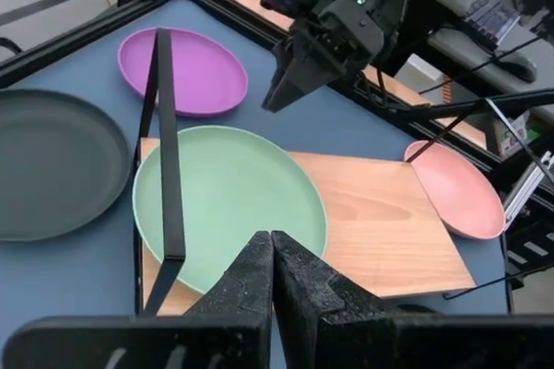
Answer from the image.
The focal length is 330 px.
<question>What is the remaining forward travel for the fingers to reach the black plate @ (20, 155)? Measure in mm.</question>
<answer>The axial distance from the jaws to the black plate @ (20, 155) is 250mm.</answer>
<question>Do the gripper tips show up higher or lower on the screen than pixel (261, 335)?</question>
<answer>The gripper tips are higher in the frame.</answer>
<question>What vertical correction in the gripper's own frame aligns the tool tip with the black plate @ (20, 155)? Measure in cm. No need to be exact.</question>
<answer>In the gripper's own frame, the vertical correction needed to align with the black plate @ (20, 155) is 3cm down.</answer>
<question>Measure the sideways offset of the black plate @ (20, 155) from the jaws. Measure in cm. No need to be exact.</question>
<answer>The lateral shift required before the jaws line up with the black plate @ (20, 155) is 25cm to the left.</answer>
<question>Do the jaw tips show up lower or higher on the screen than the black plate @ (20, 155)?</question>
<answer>The jaw tips are lower in the picture.</answer>
